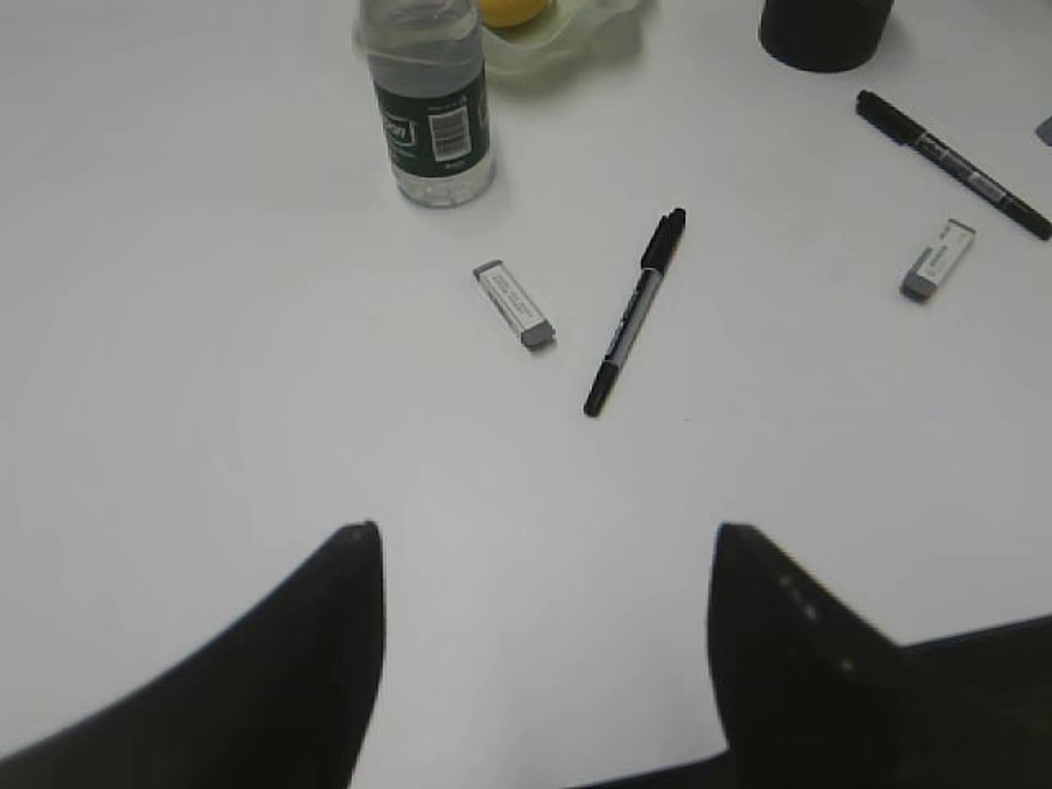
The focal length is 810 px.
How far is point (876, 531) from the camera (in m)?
0.351
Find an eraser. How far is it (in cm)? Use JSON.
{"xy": [531, 327], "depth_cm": 40.4}
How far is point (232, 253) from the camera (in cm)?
45.3
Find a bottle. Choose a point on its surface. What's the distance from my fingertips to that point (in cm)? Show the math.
Where the fingertips would meet: at (541, 578), depth ≈ 12.0 cm
Bottle: at (421, 41), depth ≈ 38.4 cm
Forward = object depth − fingertip depth = 38.4 − 12.0 = 26.4 cm
Right of the fingertips ≈ -5.2 cm
Down from the fingertips ≈ -18.4 cm
Straight-line distance = √(forward² + right² + down²) = √(26.4² + (-5.2)² + (-18.4)²) = 32.6 cm
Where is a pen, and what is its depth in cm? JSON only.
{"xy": [669, 229], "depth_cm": 44.1}
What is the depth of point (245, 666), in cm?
8.0
